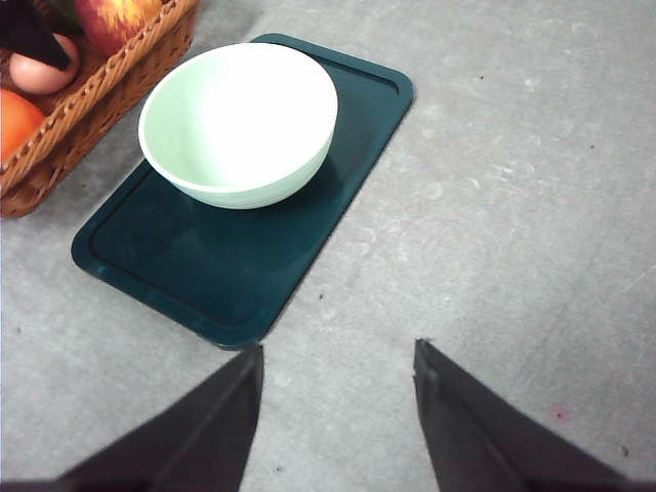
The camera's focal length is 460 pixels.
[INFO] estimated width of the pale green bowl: 0.131 meters
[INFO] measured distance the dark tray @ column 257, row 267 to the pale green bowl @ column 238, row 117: 0.126 meters
